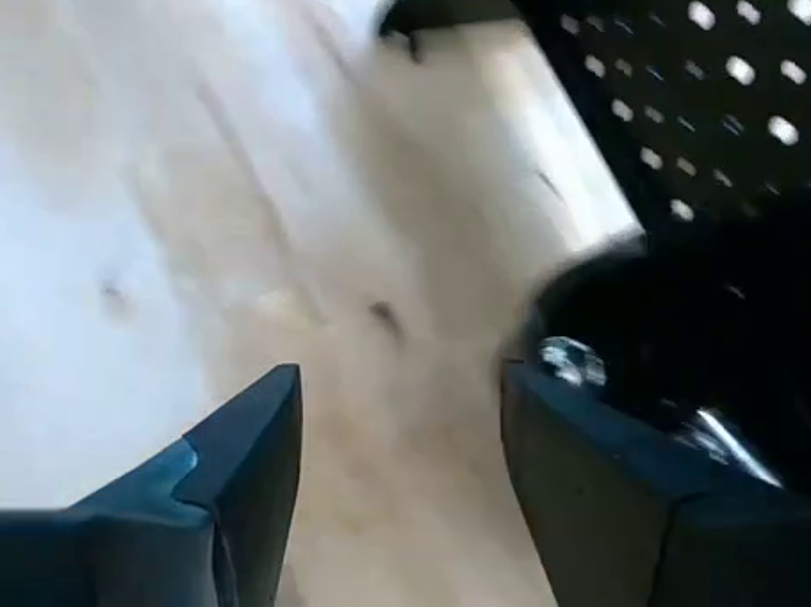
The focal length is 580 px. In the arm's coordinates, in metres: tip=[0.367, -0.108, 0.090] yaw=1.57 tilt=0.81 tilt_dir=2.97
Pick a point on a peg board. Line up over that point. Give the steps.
Peg board: at (733, 73)
Going straight down, the gripper lands at: (328, 464)
Gap right in the picture ~ 0.126 m
Gap up in the picture ~ 0.122 m
Picture right, in the arm's axes = (cos(yaw), sin(yaw)) = (cos(1.57), sin(1.57)) = (0.001, 1.000)
Picture up, in the arm's axes = (-sin(yaw), cos(yaw)) = (-1.000, 0.001)
Move = gap right * picture right + gap up * picture up = 0.126 * (0.001, 1.000) + 0.122 * (-1.000, 0.001) = (-0.122, 0.126) m
New position = tip + move = (0.367, -0.108) + (-0.122, 0.126) = (0.245, 0.018) m
Distance to move = sqrt((-0.122)**2 + 0.126**2) = 0.175 m
Lined up already (within 0.02 m)? 0.175 >= 0.02, so no
